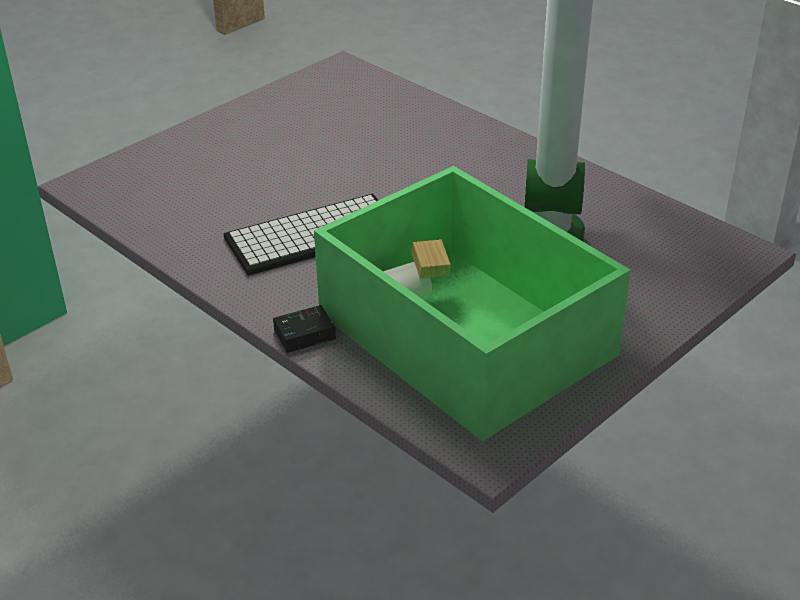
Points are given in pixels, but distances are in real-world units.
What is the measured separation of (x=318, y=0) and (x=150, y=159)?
2.527 m

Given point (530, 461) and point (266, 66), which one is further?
point (266, 66)

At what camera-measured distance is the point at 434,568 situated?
96.54 inches

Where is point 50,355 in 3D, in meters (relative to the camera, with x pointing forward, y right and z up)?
(3.008, -0.893, -0.142)

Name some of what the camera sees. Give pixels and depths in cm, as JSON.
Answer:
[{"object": "box", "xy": [304, 328], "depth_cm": 190.8}]

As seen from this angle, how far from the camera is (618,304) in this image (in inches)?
71.27

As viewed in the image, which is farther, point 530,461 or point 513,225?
point 513,225

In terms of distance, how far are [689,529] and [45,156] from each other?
2.371 meters

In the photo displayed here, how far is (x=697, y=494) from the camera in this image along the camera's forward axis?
2.607 m

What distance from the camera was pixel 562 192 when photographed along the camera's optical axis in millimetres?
2030

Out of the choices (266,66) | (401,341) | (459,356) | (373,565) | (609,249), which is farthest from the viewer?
(266,66)

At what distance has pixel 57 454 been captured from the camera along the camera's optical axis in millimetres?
2728

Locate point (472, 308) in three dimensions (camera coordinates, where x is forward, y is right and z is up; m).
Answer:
(1.984, 0.122, -0.014)

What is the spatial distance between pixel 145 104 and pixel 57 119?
0.298m

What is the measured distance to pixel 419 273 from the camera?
1.928 metres

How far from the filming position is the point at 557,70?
1.863 metres

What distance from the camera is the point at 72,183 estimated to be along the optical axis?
7.602 ft

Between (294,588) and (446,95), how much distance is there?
2.152 m
